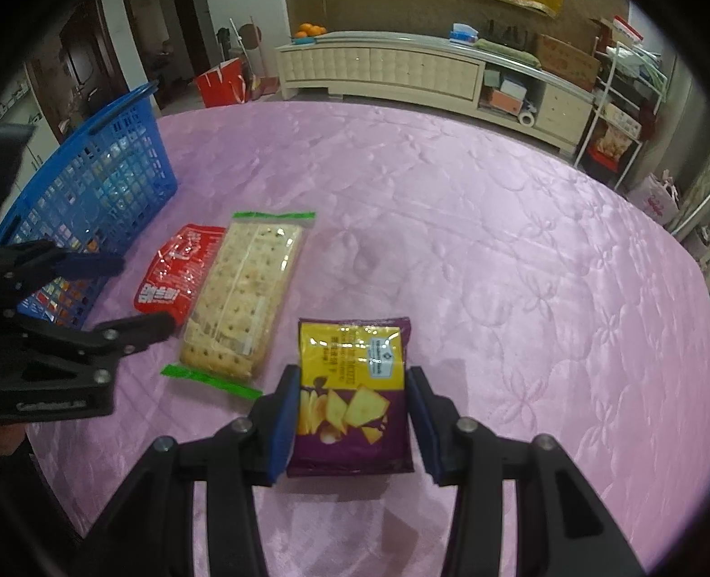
I need to know: is the surface at (391,433) nearer the camera than the pink quilted tabletop at (488,229) is? (Y/N)
If it isn't there, say "NOT_FOUND". Y.
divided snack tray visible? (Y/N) N.
